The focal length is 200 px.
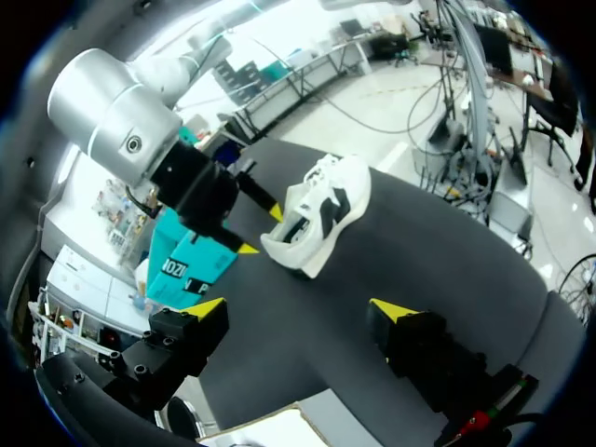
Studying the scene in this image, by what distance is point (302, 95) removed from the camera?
301.1 centimetres

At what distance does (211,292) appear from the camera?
50.8 cm

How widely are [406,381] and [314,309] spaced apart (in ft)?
0.68

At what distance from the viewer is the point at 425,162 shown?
0.91 metres

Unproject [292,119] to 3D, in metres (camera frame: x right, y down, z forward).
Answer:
(-0.094, -1.809, 2.924)

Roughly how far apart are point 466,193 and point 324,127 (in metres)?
1.91

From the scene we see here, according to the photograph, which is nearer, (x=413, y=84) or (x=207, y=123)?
(x=413, y=84)

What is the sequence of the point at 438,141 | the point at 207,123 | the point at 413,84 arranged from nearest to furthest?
the point at 438,141
the point at 413,84
the point at 207,123

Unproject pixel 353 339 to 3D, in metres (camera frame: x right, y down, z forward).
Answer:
(0.087, 0.175, 0.267)

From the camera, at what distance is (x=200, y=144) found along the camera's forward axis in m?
2.18

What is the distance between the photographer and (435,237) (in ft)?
0.91

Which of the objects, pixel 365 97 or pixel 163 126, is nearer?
pixel 163 126

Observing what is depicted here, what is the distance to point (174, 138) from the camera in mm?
157

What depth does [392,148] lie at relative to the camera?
148.2 cm

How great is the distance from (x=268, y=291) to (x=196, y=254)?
210mm

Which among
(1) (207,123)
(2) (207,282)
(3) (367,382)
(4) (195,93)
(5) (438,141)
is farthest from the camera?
(1) (207,123)

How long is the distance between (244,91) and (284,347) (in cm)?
289.1

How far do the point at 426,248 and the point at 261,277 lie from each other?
0.35 m

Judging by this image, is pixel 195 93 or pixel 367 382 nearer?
pixel 367 382

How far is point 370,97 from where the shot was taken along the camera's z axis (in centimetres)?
213.9

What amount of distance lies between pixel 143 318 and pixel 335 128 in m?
3.80

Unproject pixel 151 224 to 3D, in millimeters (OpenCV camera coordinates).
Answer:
(-2408, -56, 2566)

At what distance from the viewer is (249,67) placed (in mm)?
1973
